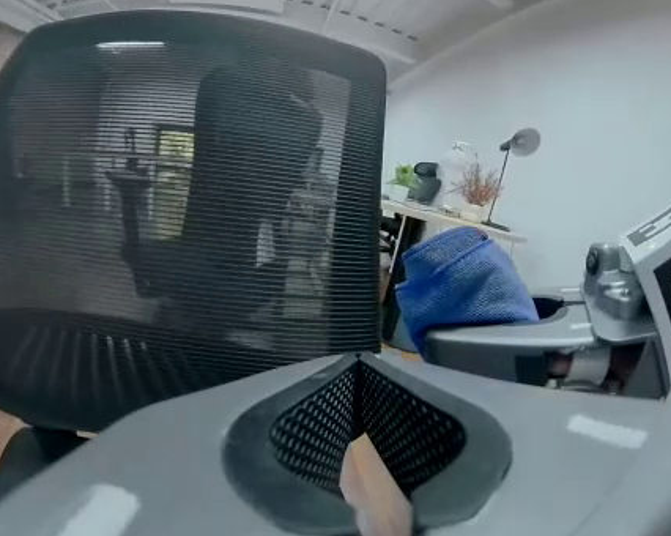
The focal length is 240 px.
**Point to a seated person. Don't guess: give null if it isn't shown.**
null

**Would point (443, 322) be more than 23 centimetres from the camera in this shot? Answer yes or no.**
No

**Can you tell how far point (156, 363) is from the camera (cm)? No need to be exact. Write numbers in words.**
Seventeen centimetres

